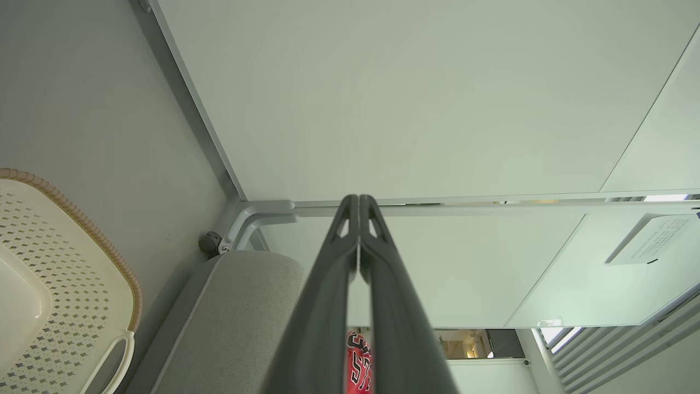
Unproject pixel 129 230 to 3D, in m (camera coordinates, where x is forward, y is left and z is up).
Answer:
(0.548, 0.465, -0.086)

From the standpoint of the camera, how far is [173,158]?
67.4 cm

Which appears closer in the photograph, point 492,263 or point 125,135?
point 125,135

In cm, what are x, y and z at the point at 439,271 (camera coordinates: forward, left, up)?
(112.6, -37.5, -34.3)

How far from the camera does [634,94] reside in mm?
600

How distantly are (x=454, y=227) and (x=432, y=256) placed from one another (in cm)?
17.9

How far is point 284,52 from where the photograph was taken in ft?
1.927

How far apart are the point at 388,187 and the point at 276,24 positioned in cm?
52.6

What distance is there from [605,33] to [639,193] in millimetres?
573

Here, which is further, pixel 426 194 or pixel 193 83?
pixel 426 194

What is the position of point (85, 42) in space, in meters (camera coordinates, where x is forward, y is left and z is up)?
(0.453, 0.482, 0.267)

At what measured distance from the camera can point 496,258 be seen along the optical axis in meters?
1.046

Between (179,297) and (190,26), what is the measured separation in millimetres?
613

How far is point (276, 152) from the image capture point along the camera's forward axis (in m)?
0.772

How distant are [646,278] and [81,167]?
1920mm

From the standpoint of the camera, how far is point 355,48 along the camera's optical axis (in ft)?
1.893

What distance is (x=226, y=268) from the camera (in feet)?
2.156

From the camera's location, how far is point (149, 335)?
0.583 meters

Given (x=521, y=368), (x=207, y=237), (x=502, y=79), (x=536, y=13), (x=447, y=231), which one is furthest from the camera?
(x=521, y=368)

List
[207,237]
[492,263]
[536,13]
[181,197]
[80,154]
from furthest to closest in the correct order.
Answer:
1. [492,263]
2. [207,237]
3. [181,197]
4. [536,13]
5. [80,154]

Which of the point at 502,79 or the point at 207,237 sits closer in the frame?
the point at 502,79

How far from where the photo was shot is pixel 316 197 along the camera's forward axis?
891 millimetres

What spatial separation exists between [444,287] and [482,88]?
0.911 metres
